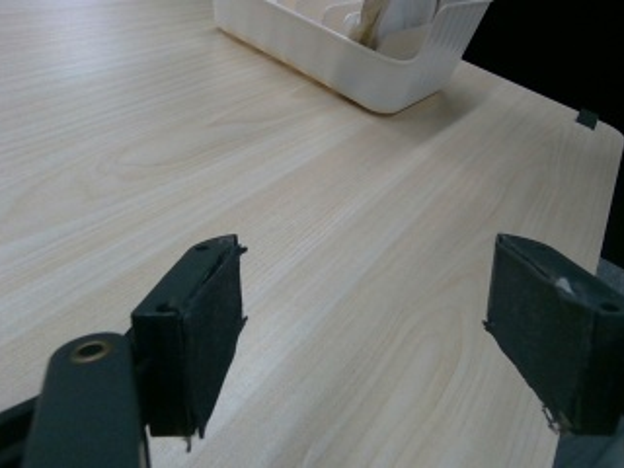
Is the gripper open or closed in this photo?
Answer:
It is open.
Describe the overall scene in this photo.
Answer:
A gripper's dark fingers reach in from the lower left and right over a pale wood-grain tabletop. A white plastic container with a few items inside sits near the top edge of the view. The area beyond the table on the upper right is very dark.
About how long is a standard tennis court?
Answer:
A standard tennis court is about 24 metres (78 feet) long.
Give the depth of the spot at x=449, y=121 relative to the camera. Measure in millimetres. No need to be exact. Return JSON.
Answer:
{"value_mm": 378}
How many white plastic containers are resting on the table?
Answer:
There is one white plastic container on the table.
In terms of depth, which comes first from the camera: the spot at x=552, y=272 or the basket at x=379, y=73? Return JSON.
Answer:
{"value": "spot at x=552, y=272"}
